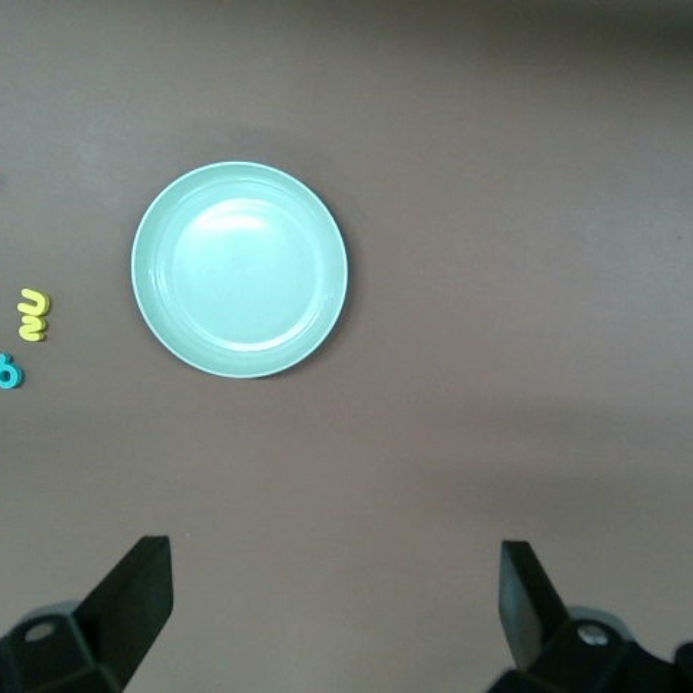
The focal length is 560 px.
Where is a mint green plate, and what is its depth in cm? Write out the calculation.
Position in the image: (237, 260)
Edges: (132, 269), (347, 269)
Span in the image = 347 − 132 = 215 px
True span ≈ 19.8 cm
Distance = focal length × true span / span in the image = 560 × 19.8 / 215 = 51.6 cm
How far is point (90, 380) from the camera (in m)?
0.551
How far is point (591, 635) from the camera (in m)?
0.103
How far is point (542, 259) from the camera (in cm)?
54.8
